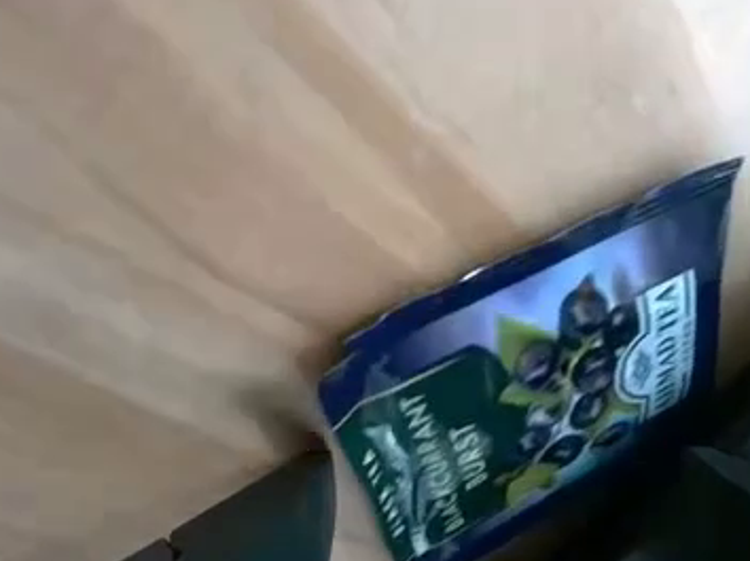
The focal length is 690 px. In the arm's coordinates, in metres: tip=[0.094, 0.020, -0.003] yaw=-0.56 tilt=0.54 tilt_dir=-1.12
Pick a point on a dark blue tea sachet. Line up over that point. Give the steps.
Dark blue tea sachet: pixel (539, 432)
Going straight down, the gripper lands at: (520, 476)
Gap right in the image ≈ 0.001 m
Gap up in the image ≈ 0.009 m
Image right, in the arm's axes = (cos(yaw), sin(yaw)) = (cos(-0.56), sin(-0.56)) = (0.847, -0.531)
Image up, in the arm's axes = (-sin(yaw), cos(yaw)) = (0.531, 0.847)
Move = gap right × image right + gap up × image up = 0.001 × (0.847, -0.531) + 0.009 × (0.531, 0.847) = (0.006, 0.007) m
New position = tip + move = (0.094, 0.020) + (0.006, 0.007) = (0.100, 0.027) m
Length of the move = √(0.006² + 0.007²) = 0.009 m
Already lined up (within 0.02 m)? 0.009 < 0.02, so yes
